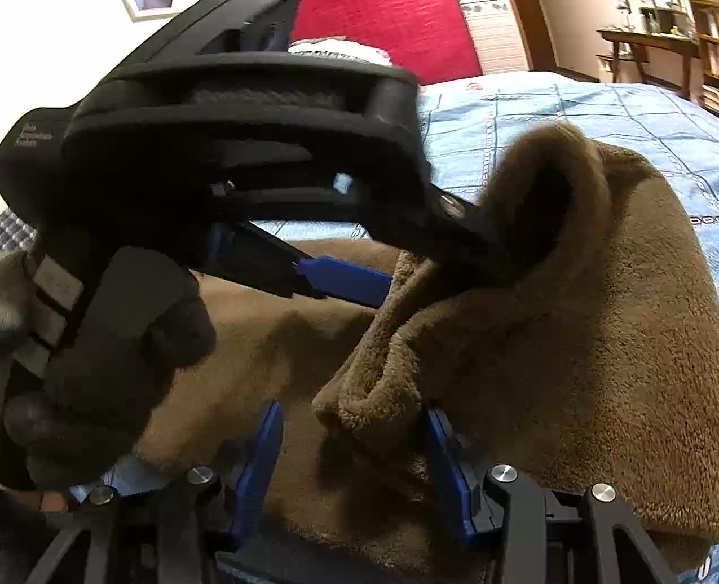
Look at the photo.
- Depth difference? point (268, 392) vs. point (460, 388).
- ~0.040 m
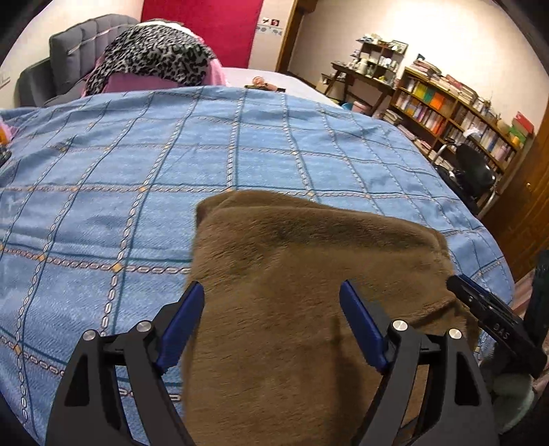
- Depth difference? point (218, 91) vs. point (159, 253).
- ~0.304 m
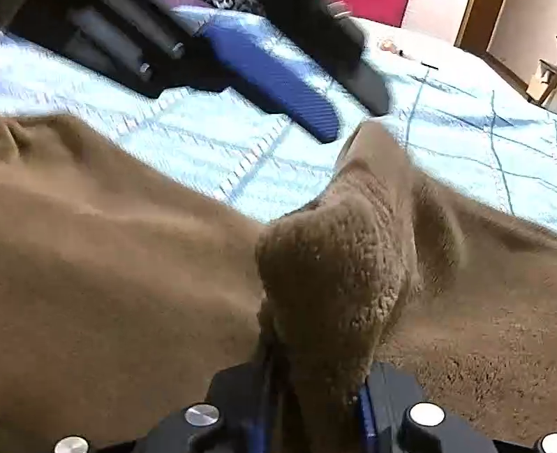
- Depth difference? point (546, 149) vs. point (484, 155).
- ~0.080 m
